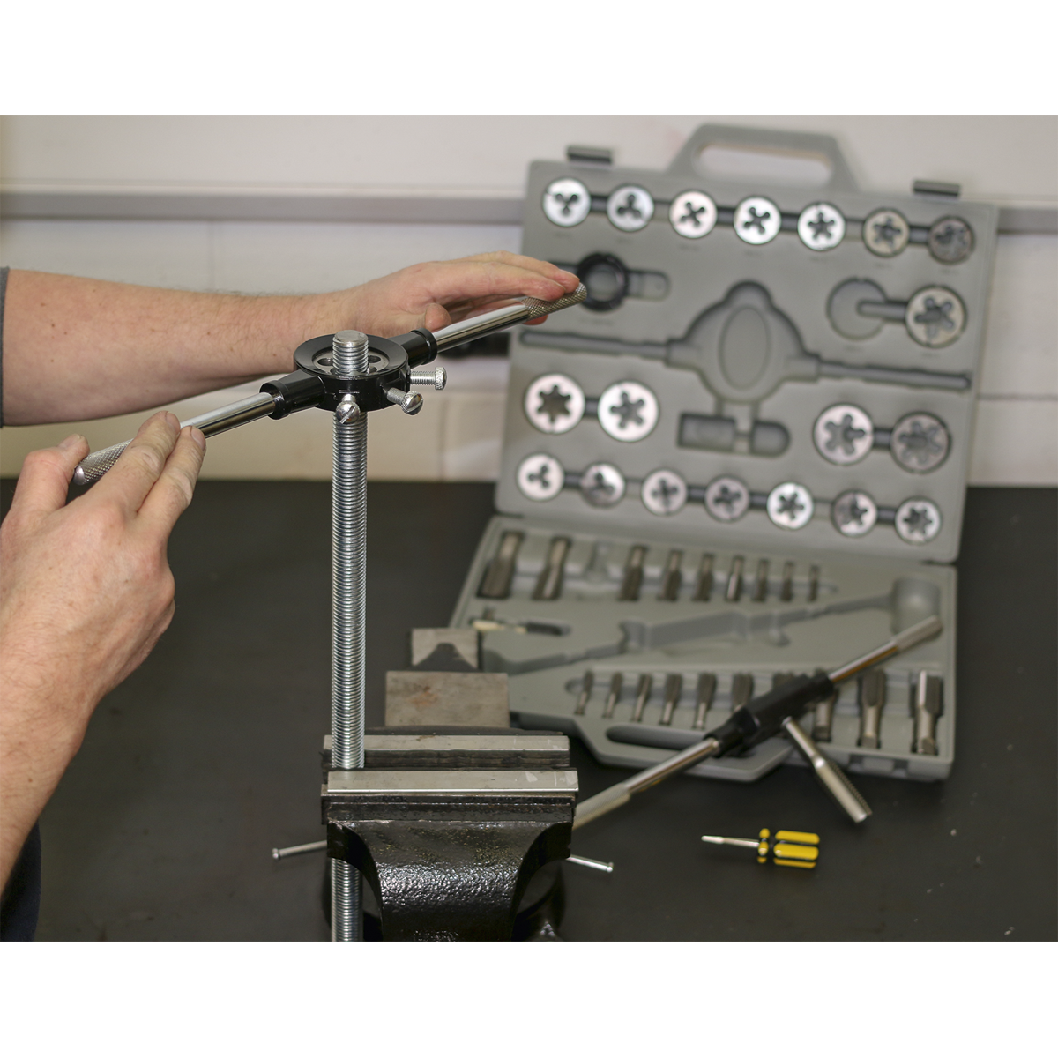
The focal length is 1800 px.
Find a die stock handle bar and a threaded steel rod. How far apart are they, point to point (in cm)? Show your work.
Die stock handle bar: pixel (276, 402), depth: about 111.9 cm
Threaded steel rod: pixel (348, 610), depth: about 115.3 cm
Gap across the image: about 13.7 cm
Depth gap = 115.3 - 111.9 = 3.4 cm
Distance = sqrt(gap across the image^2 + depth gap^2) = sqrt(13.7^2 + 3.4^2) = 14.1 cm
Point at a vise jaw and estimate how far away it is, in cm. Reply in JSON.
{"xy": [450, 824], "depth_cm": 119.4}
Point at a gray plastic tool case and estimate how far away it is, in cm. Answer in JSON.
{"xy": [732, 453], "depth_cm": 186.3}
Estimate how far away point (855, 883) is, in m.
1.410
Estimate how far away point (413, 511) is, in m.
1.970
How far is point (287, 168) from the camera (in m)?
1.890
